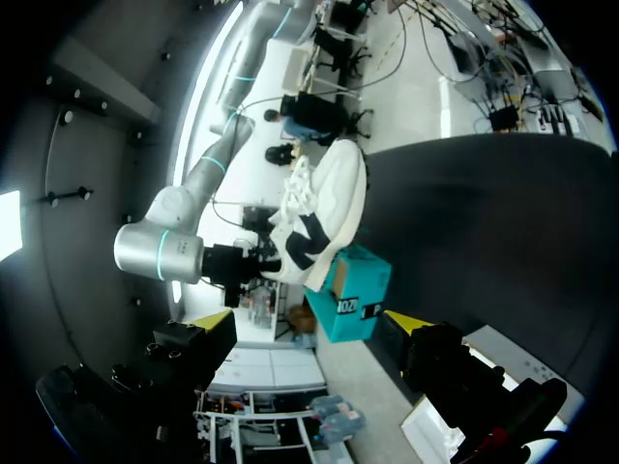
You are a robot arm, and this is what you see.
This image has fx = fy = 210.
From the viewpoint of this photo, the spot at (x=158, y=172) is 2.405 m away.
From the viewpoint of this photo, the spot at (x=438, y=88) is 1.075 m away.
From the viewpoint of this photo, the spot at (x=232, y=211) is 3.100 m away.
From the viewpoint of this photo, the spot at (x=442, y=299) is 0.392 m away.
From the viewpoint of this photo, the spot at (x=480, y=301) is 0.290 m away.
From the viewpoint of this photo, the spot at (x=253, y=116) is 2.856 m away.
